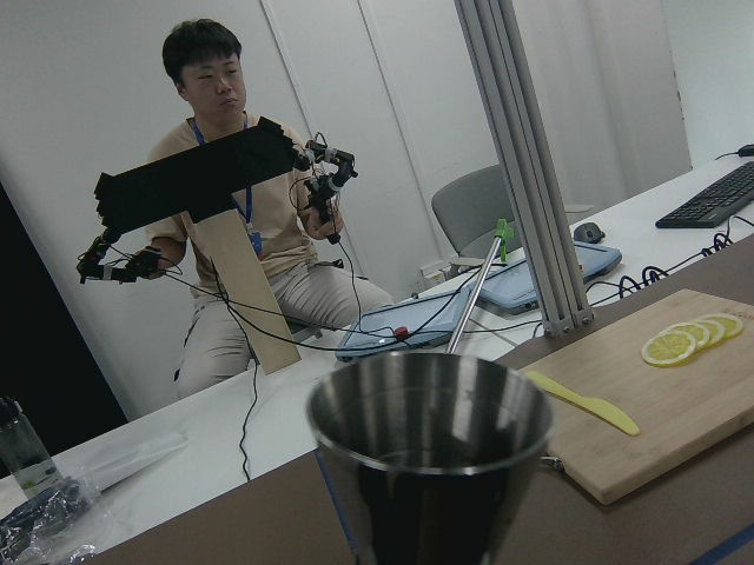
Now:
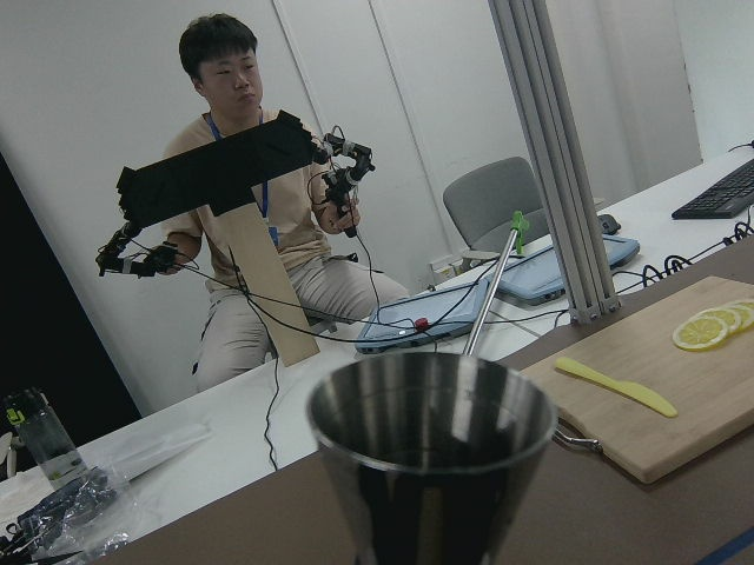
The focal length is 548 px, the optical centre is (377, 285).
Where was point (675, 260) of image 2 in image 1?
[653, 271]
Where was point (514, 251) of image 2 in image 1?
[497, 259]
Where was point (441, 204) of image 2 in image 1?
[430, 210]
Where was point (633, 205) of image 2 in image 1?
[618, 213]
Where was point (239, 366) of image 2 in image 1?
[221, 373]
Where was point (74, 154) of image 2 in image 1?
[62, 158]
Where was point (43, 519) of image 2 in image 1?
[11, 530]
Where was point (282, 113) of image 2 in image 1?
[262, 119]
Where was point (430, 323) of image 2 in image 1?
[410, 332]
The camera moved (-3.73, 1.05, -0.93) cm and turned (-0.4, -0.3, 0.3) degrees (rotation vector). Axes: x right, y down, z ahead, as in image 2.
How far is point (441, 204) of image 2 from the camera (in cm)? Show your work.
In image 1: (430, 210)
Lens distortion: small
Without the rotation = (430, 210) rotated by (0.4, 0.3, -0.3) degrees = (433, 206)
Shift in x = 433 - 441 = -8 px, too small to triangulate
Depth: about 279.6 cm
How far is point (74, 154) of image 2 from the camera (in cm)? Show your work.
In image 1: (62, 158)
Lens distortion: small
Without the rotation = (62, 158) rotated by (0.4, 0.3, -0.3) degrees = (65, 156)
Shift in x = 65 - 74 = -9 px, too small to triangulate
Depth: about 224.2 cm
